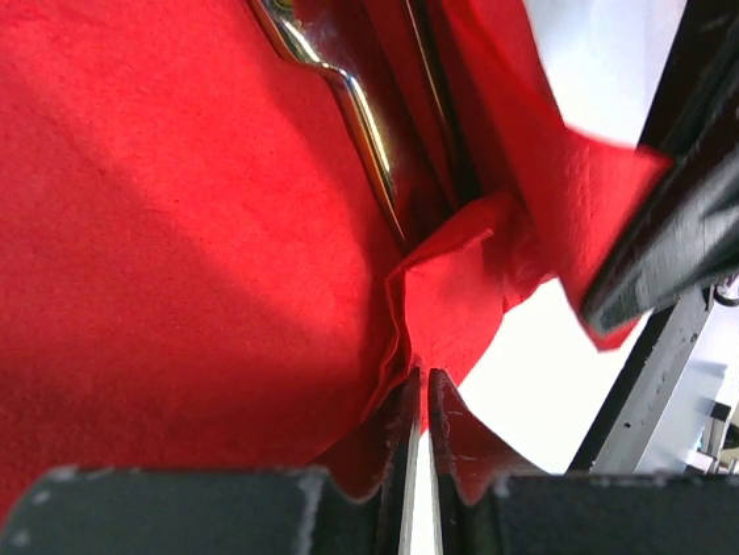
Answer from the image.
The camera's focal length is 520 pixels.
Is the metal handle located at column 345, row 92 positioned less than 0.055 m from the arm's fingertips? no
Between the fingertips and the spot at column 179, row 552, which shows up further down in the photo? the spot at column 179, row 552
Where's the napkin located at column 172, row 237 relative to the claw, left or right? left
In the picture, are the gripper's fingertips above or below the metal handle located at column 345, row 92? below
